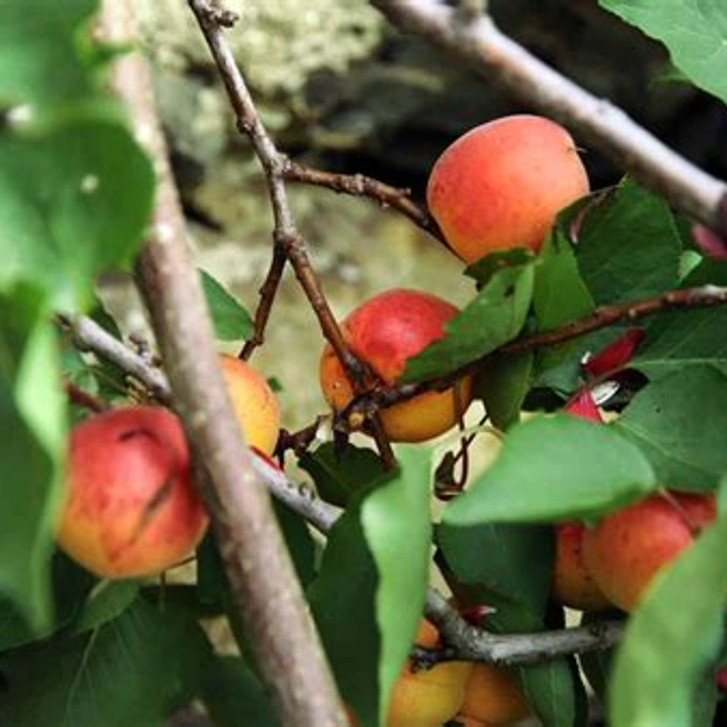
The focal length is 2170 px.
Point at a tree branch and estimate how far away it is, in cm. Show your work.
Position in the image: (330, 515)
Edge pixels: (67, 321), (601, 648)
Apparent size = √((601 − 67)² + (648 − 321)²) = 626 px
Real size ≈ 19.8 cm
Distance = focal length × real size / apparent size = 2170 × 19.8 / 626 = 68.6 cm
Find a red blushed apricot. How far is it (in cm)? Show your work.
Position in the image: (130, 493)
Edge pixels: (127, 577), (132, 407)
Apparent size = √((132 − 127)² + (577 − 407)²) = 170 px
Real size ≈ 4.4 cm
Distance = focal length × real size / apparent size = 2170 × 4.4 / 170 = 56.2 cm
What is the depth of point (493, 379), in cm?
69.6
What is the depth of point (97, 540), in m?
0.568
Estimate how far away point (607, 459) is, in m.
0.583
